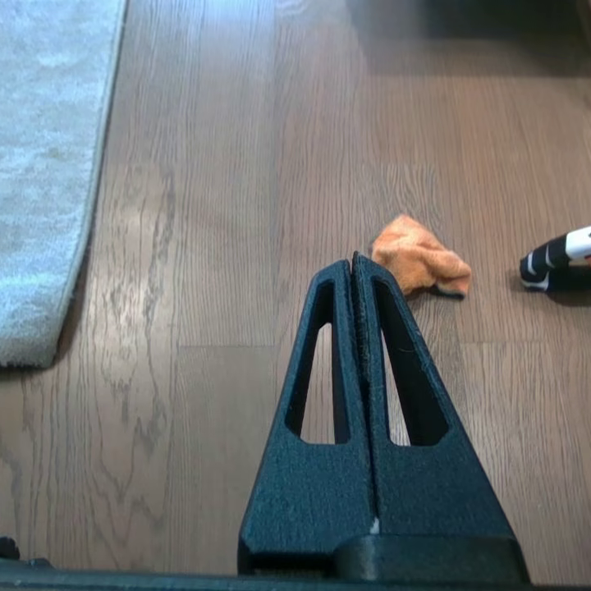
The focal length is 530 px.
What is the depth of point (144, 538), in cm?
61.0
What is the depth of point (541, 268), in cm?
69.8
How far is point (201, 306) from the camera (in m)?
0.724
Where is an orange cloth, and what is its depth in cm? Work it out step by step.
Location: (425, 265)
Edge pixels: (381, 231), (455, 296)
Size in pixels = √((455 - 381)² + (296 - 231)²) = 98 px
Real size ≈ 13.7 cm
Distance = focal length × real size / size in pixels = 530 × 13.7 / 98 = 74.1 cm
